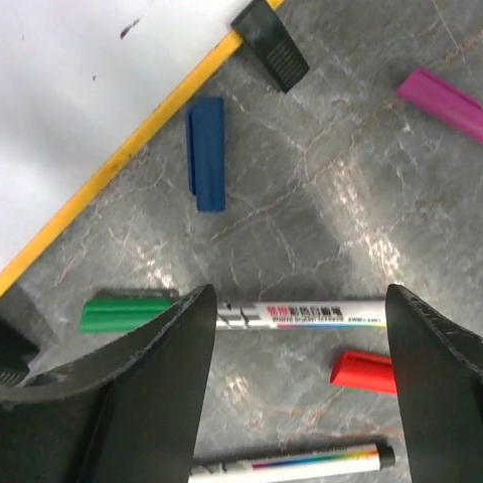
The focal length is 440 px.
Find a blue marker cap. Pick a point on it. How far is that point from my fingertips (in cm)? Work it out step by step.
Where the fingertips would meet: pixel (301, 297), depth ≈ 14.9 cm
Blue marker cap: pixel (206, 118), depth ≈ 15.9 cm
Forward = object depth − fingertip depth = 15.9 − 14.9 = 1.0 cm
Right of the fingertips ≈ -3.5 cm
Down from the fingertips ≈ -6.4 cm
Distance = √(forward² + right² + down²) = √(1.0² + (-3.5)² + (-6.4)²) = 7.4 cm
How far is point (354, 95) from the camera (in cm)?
17.2
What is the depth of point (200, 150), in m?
0.16
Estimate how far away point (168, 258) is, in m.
0.17
